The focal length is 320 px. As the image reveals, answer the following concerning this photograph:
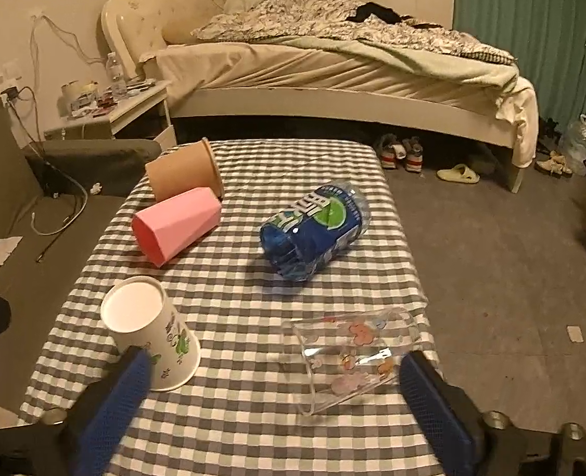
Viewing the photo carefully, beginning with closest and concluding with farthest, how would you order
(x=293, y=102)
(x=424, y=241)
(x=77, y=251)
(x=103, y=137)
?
(x=77, y=251)
(x=103, y=137)
(x=424, y=241)
(x=293, y=102)

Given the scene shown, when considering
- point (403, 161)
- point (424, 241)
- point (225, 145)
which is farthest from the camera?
point (403, 161)

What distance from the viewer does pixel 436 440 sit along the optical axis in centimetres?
7.2

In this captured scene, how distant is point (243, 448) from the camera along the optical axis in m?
0.201

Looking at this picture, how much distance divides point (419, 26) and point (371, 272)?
6.498 ft

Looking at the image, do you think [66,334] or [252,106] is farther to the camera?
[252,106]

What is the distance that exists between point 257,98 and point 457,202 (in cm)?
102.6

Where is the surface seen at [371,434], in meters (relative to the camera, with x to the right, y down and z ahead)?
(0.063, 0.149, 0.208)

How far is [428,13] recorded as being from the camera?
207.5cm

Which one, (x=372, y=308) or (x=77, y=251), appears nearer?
(x=372, y=308)

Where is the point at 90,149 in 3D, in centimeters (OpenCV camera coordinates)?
(-59.8, -27.8, 79.4)

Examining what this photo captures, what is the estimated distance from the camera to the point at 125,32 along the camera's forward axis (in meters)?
1.194

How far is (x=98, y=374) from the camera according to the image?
23.6 cm

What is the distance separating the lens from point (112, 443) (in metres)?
0.066

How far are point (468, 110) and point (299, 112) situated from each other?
79.0cm

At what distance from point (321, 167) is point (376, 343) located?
0.347 meters

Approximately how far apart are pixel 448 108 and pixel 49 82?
1.727 meters

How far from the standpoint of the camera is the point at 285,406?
0.229 m

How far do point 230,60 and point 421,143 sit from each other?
41.76 inches

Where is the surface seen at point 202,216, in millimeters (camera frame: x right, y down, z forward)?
(-102, -25, 353)

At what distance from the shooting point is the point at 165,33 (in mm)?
1464

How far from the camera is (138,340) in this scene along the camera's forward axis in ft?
0.644

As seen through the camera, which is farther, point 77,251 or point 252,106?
point 252,106
